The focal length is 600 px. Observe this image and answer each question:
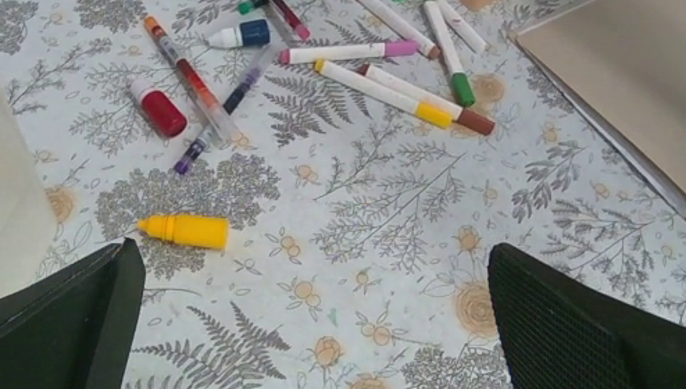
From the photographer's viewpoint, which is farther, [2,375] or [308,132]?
[308,132]

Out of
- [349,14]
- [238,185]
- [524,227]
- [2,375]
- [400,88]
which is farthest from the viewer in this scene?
[349,14]

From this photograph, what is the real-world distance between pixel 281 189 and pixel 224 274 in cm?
7.8

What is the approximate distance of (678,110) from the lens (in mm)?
548

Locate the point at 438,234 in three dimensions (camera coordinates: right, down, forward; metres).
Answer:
(0.071, 0.029, 0.454)

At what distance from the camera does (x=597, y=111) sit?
53.6cm

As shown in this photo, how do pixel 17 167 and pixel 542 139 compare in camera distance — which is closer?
pixel 17 167

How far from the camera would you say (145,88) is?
18.22 inches

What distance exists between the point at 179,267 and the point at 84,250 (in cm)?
6.5

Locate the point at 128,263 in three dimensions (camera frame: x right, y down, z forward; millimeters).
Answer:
(-50, 16, 136)

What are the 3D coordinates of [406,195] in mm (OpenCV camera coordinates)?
(48, 0, 465)

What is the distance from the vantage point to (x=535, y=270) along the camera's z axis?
0.122 metres

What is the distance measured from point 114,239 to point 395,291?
7.76 inches

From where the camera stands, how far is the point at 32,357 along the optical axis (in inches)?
3.61

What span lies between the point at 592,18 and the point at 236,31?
1.176ft

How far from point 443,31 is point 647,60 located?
0.675ft

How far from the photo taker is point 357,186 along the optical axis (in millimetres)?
460

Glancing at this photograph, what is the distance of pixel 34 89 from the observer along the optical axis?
446mm

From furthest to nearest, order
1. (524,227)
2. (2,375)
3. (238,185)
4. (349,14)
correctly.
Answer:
(349,14) → (524,227) → (238,185) → (2,375)

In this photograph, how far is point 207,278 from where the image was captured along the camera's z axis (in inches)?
15.85

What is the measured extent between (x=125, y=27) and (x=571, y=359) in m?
0.479

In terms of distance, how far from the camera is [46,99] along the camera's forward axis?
1.456 ft
